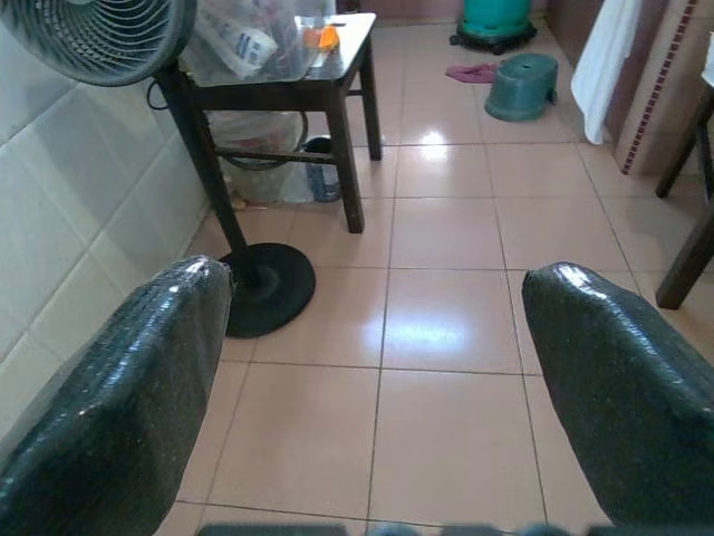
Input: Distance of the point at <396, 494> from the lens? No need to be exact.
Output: 29 in
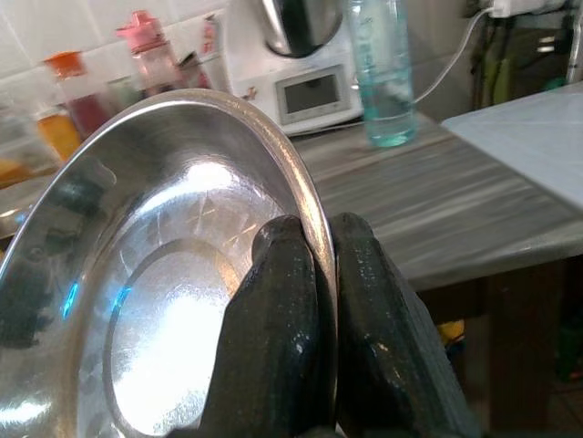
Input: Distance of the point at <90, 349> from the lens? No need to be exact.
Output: 7 in
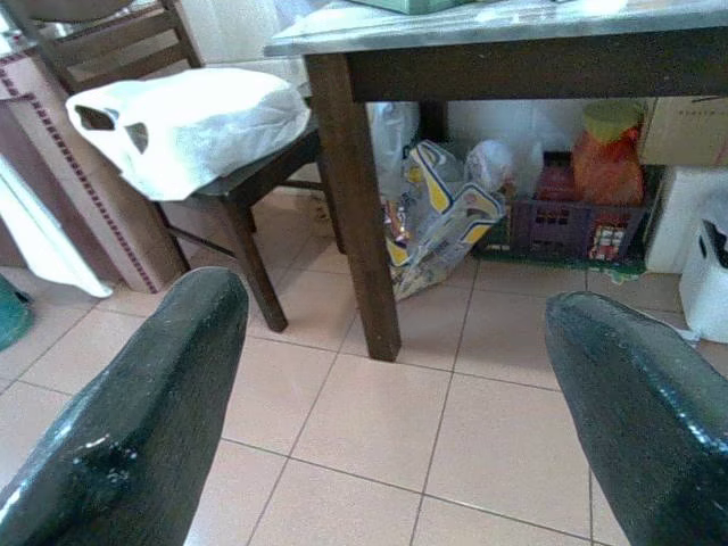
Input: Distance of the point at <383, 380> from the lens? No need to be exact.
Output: 39 in
